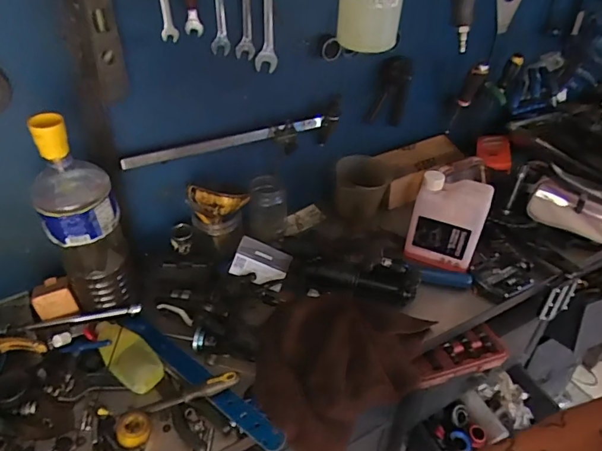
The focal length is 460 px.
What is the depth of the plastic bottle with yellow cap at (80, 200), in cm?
67.7
